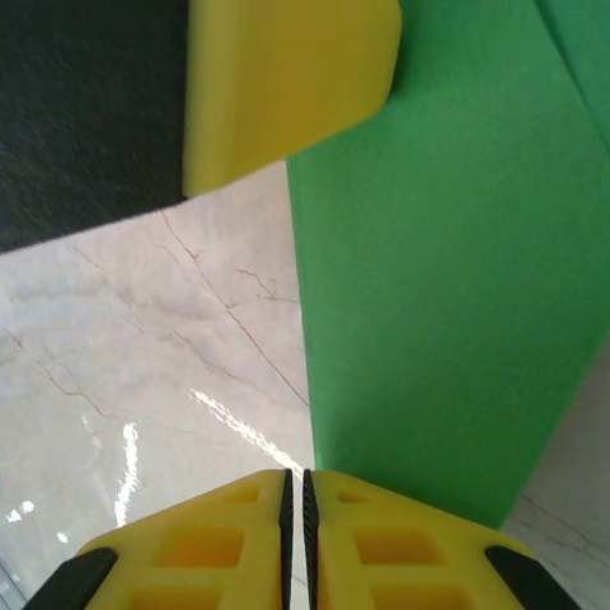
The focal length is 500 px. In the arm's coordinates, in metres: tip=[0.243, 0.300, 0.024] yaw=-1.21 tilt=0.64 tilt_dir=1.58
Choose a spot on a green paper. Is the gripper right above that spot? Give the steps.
Green paper: pixel (472, 250)
Where the gripper would land: (337, 459)
Error right in the image ≈ 0.025 m
Error up in the image ≈ 0.045 m
Image right, in the arm's axes = (cos(yaw), sin(yaw)) = (cos(-1.21), sin(-1.21)) = (0.353, -0.936)
Image up, in the arm's axes = (-sin(yaw), cos(yaw)) = (0.936, 0.353)
Move = error right × image right + error up × image up = 0.025 × (0.353, -0.936) + 0.045 × (0.936, 0.353) = (0.051, -0.008) m
Goal = tip + move = (0.243, 0.300) + (0.051, -0.008) = (0.294, 0.292) m
Length of the move = √(0.051² + (-0.008)²) = 0.052 m
Lined up (within 0.02 m)? 0.052 ≥ 0.02, so no
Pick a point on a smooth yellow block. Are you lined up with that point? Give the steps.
Smooth yellow block: pixel (284, 73)
Where the gripper would land: (337, 459)
Error right in the image ≈ 0.013 m (as if seen from straight overhead; perspective puts the point's pixel left of the landing spot)
Error up in the image ≈ 0.068 m
Image right, in the arm's axes = (cos(yaw), sin(yaw)) = (cos(-1.21), sin(-1.21)) = (0.353, -0.936)
Image up, in the arm's axes = (-sin(yaw), cos(yaw)) = (0.936, 0.353)
Move = error right × image right + error up × image up = 0.013 × (0.353, -0.936) + 0.068 × (0.936, 0.353) = (0.068, 0.012) m
Goal = tip + move = (0.243, 0.300) + (0.068, 0.012) = (0.311, 0.312) m
Length of the move = √(0.068² + 0.012²) = 0.069 m
Lined up (within 0.02 m)? 0.069 ≥ 0.02, so no
